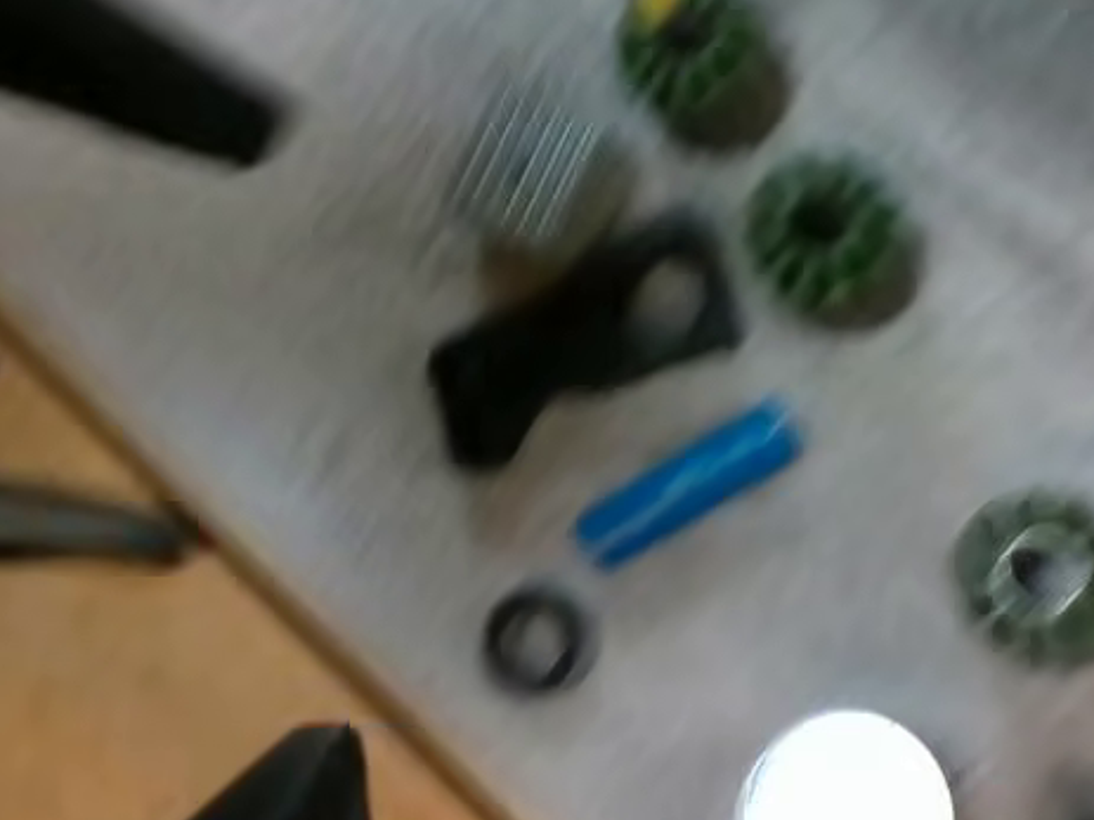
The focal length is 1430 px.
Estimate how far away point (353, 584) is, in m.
0.422
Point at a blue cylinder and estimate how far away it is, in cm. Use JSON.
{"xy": [754, 445], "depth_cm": 37.9}
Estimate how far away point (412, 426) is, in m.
0.428
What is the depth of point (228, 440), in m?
0.447
